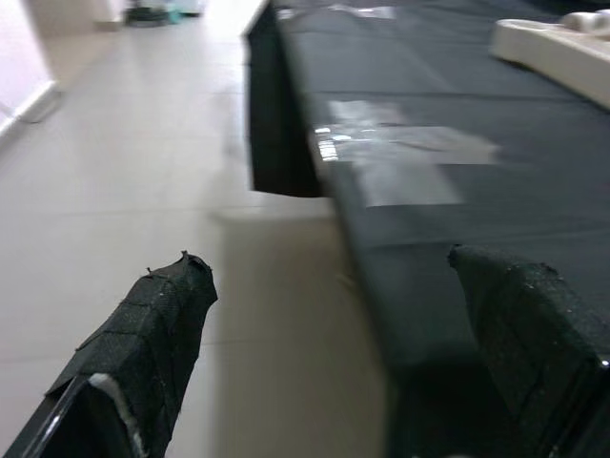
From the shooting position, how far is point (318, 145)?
26.0 centimetres

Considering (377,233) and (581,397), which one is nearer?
(581,397)

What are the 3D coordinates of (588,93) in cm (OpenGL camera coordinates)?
(26.9, 13.2, -37.4)

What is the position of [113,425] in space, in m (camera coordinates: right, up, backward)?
(-0.031, -0.031, -0.061)

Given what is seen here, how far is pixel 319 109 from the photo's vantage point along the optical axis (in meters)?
0.31

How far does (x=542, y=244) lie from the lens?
0.635 ft

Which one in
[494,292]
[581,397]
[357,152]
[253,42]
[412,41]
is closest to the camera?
[581,397]

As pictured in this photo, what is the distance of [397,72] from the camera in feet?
1.28

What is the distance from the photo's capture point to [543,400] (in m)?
0.07

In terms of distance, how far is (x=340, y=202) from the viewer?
20.9 cm

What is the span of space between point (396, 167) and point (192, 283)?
181mm

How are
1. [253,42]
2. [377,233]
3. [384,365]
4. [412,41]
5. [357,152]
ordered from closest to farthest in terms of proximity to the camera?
1. [384,365]
2. [377,233]
3. [357,152]
4. [412,41]
5. [253,42]

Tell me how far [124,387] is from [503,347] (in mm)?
72

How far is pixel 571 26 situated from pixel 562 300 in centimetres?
52.2

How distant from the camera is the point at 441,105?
332 mm

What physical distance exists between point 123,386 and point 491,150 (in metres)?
0.28

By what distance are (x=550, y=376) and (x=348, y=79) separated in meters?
0.34

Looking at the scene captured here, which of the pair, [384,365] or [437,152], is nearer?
[384,365]

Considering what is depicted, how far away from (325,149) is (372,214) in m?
0.07

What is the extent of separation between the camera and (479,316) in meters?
0.09

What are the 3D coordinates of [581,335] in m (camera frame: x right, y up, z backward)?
(0.044, -0.017, -0.062)

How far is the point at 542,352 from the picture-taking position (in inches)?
2.68

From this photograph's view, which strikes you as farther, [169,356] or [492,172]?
[492,172]
